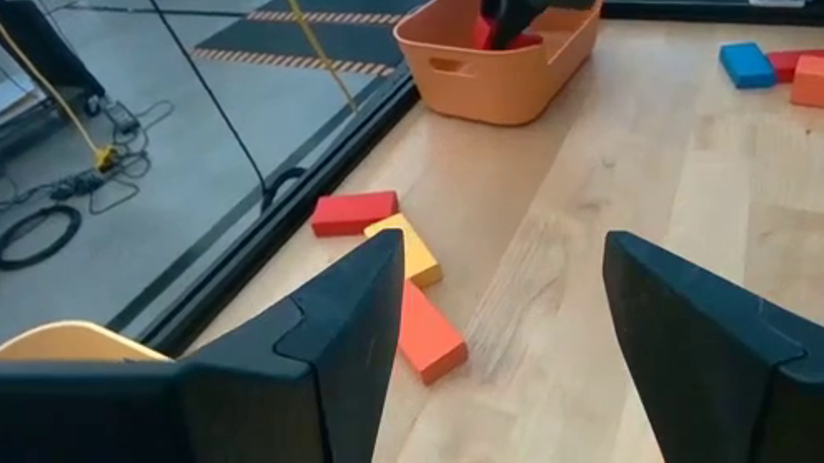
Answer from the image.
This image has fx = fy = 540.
Q1. Where should a robot be, right or left of the orange block at (x=819, y=70), to push it away from the side edge of the picture it's nearest? Format: JSON
A1. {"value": "right"}

Q2. If I slice the image with a vertical cut through the gripper, which piece, right or left, would not contain the orange block at (x=819, y=70)? Format: JSON
A2. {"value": "left"}

